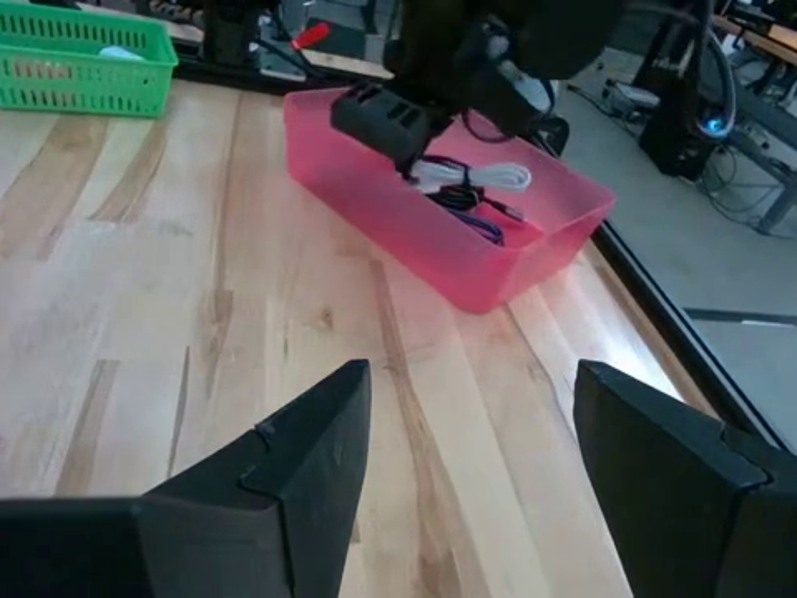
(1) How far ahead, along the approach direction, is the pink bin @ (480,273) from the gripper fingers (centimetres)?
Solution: Around 26.0 cm
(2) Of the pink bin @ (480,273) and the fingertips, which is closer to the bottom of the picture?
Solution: The fingertips
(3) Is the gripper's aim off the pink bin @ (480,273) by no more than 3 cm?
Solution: No
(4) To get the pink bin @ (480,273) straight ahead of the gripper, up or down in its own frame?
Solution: Down
